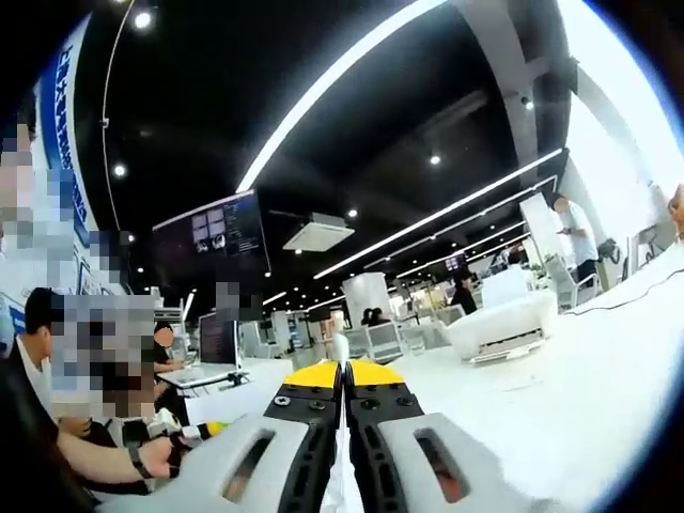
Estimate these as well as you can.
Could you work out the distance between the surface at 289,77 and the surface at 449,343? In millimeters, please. 2411
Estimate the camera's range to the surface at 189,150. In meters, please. 1.866
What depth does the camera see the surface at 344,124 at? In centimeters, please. 211.7
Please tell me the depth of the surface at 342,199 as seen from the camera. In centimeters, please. 338.2
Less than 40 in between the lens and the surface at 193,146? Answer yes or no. no
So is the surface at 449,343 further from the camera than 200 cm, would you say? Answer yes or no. no
